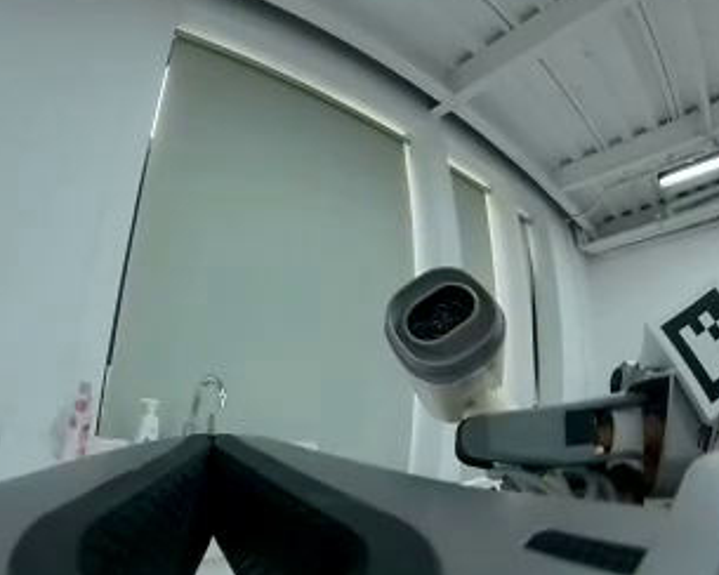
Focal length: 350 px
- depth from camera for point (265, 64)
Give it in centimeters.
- 153.9 cm
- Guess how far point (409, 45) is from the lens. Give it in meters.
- 1.912 m
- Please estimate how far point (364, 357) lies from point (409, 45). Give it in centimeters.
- 172.1 cm
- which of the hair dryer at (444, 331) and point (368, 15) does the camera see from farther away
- point (368, 15)
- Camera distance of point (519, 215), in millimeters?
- 3132 mm
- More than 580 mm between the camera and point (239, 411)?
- yes
